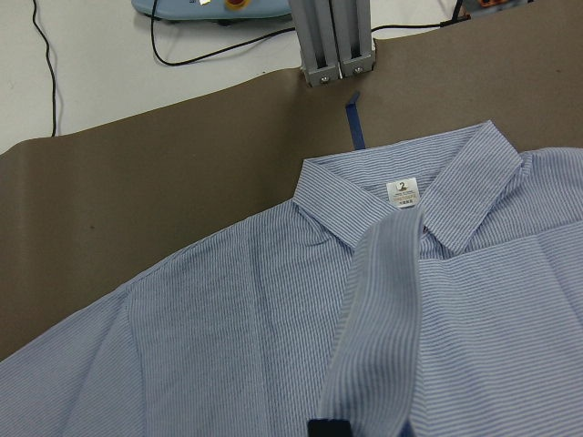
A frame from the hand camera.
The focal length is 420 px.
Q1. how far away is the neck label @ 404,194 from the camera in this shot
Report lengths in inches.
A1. 14.5

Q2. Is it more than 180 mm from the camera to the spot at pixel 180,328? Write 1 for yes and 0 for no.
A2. 1

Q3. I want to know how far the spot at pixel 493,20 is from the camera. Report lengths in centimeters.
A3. 40.0

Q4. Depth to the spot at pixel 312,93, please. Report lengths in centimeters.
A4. 41.5

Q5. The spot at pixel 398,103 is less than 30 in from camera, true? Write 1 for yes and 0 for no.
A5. 1

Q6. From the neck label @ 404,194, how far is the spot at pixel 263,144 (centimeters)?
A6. 14.2

